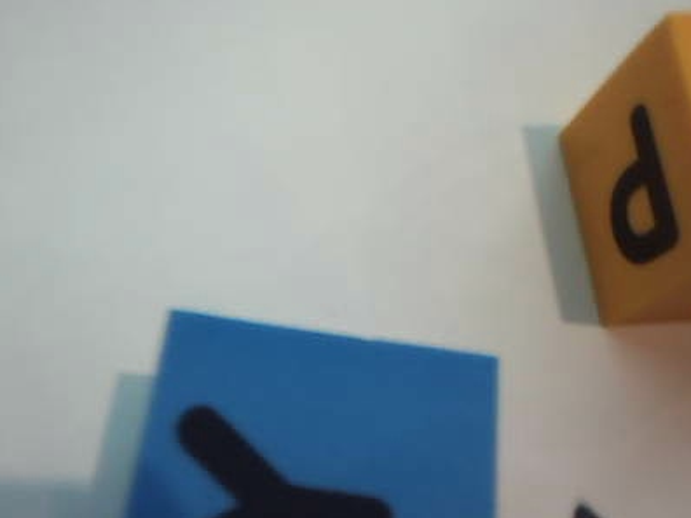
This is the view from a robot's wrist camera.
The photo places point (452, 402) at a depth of 4.6 in.
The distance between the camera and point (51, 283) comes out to 6.4 in.
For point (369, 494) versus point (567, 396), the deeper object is point (567, 396).
